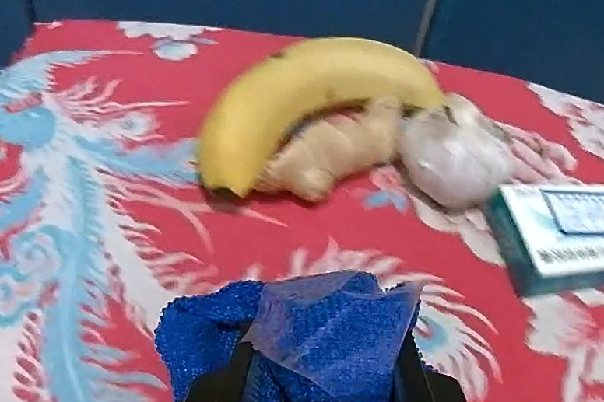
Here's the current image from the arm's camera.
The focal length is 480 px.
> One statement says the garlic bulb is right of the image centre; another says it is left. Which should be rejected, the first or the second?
the second
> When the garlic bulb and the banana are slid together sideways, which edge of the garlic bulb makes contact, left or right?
left
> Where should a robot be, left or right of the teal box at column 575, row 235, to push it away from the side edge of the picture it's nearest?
right
